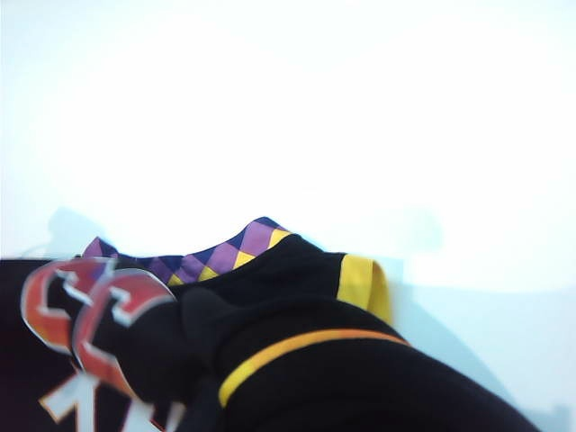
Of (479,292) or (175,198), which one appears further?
(175,198)

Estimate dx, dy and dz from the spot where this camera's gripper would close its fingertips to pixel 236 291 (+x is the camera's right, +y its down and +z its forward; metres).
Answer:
(-0.025, 0.009, 0.149)

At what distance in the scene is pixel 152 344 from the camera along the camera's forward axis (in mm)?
199

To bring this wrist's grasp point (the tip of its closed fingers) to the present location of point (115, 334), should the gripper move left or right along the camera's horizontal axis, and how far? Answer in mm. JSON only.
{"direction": "left", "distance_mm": 85}

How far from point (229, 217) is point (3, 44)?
1.665 ft

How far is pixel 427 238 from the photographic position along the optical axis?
0.211m

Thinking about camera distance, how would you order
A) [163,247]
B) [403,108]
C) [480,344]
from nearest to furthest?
[480,344] → [403,108] → [163,247]

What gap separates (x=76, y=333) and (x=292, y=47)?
23.2 centimetres

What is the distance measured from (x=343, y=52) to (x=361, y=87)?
0.104ft

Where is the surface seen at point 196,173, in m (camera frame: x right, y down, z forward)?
(-0.073, -0.031, 0.307)

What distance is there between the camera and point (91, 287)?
24.1cm

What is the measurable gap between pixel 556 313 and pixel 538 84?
4.37 inches

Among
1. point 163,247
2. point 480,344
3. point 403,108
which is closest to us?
point 480,344

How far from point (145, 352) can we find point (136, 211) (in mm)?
156

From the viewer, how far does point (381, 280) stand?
212 mm

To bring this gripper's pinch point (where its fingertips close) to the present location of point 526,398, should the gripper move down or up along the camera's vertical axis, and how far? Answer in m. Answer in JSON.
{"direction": "down", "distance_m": 0.041}

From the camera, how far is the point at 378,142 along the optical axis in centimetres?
23.9

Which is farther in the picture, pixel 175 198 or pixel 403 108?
pixel 175 198

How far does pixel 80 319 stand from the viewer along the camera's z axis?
23.6 centimetres

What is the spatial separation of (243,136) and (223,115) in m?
0.029

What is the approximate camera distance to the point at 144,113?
359mm

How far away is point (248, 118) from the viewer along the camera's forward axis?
0.295 metres

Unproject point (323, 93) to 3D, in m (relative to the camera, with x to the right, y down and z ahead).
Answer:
(0.020, -0.079, 0.268)

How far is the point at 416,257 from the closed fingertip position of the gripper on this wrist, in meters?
0.138

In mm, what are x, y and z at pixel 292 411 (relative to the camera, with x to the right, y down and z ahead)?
(0, 60, 125)

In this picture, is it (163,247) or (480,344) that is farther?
(163,247)

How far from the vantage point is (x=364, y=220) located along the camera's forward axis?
0.759 ft
